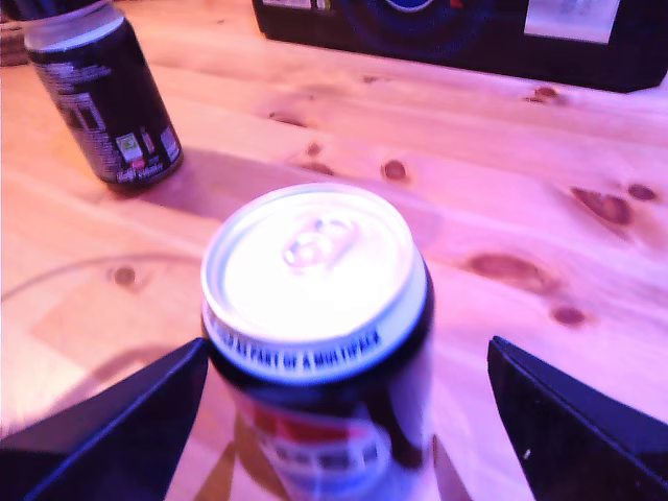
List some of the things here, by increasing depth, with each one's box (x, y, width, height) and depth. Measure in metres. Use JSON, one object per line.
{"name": "black soda can", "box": [201, 184, 233, 317], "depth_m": 0.104}
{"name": "black spray can", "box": [3, 0, 180, 190], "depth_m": 0.280}
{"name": "black box", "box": [253, 0, 415, 92], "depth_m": 0.345}

